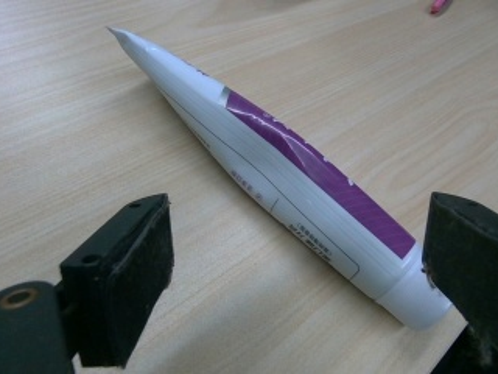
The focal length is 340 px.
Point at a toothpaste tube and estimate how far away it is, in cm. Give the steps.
Location: (301, 189)
Edge pixels: (118, 30), (444, 312)
Size in pixels = sqrt((444 - 118)^2 + (312 - 30)^2) = 431 px
True size ≈ 19.3 cm
Distance = focal length * true size / size in pixels = 340 * 19.3 / 431 = 15.2 cm
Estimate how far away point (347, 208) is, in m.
0.133
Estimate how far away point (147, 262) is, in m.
0.079
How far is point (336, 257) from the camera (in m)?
0.134
